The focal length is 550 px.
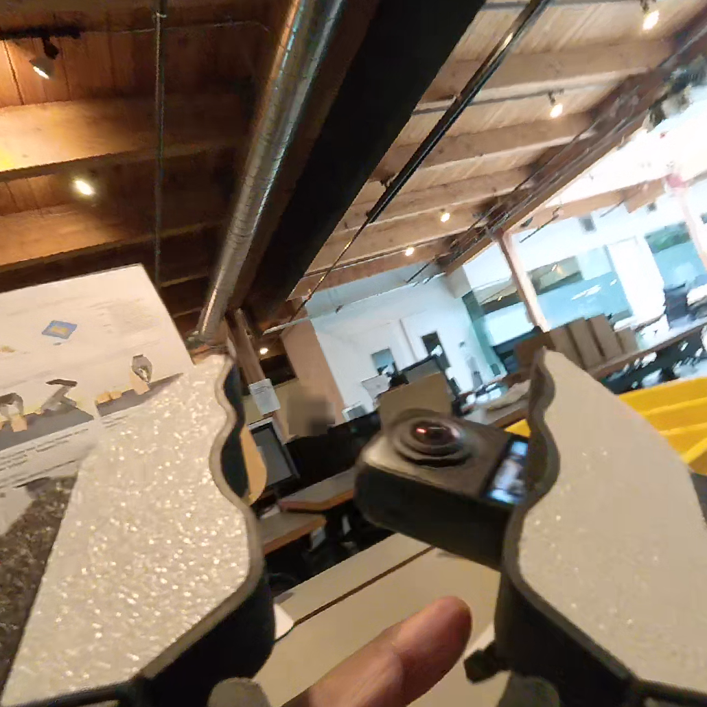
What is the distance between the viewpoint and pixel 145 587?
7.0cm

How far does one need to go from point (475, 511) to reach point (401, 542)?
0.697 meters

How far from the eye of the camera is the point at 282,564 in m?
1.919

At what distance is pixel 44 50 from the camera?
10.245 ft

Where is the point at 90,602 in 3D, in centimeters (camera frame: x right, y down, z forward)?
(-3.3, 3.2, 6.9)

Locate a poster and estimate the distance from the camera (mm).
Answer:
(58, 373), 780 mm

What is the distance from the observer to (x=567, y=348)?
285.0 centimetres

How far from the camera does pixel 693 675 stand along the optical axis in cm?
5.7

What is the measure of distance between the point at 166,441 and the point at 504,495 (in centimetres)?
9.5

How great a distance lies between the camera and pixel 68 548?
0.252ft

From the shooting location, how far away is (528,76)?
16.848ft

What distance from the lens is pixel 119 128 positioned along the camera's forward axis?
376.4 cm

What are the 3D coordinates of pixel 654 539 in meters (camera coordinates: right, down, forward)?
(0.044, 0.027, 0.074)
